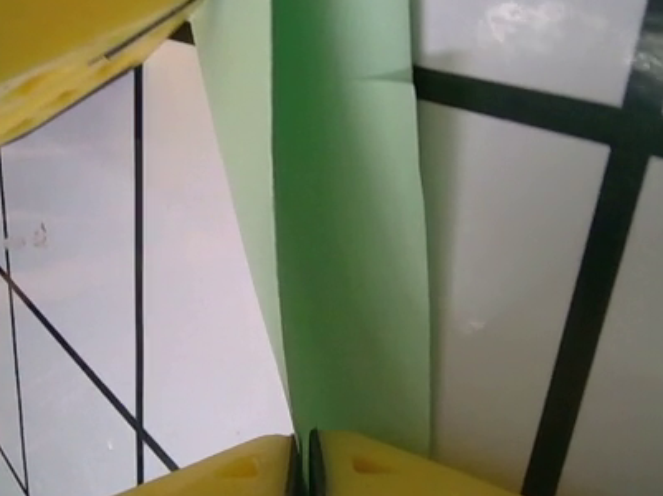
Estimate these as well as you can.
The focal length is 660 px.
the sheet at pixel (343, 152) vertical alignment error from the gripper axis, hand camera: 42 mm up.
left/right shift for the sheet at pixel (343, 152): 5 mm right.
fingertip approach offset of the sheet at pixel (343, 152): 13 mm.
